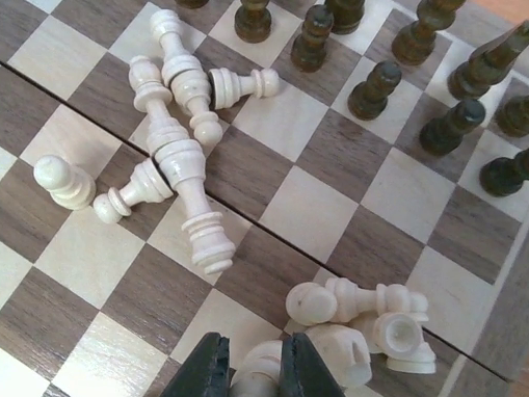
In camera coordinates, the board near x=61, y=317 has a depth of 15cm.
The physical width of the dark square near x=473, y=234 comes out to 3cm.
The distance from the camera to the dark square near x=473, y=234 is 16cm.
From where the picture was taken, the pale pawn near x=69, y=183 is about 14cm away.
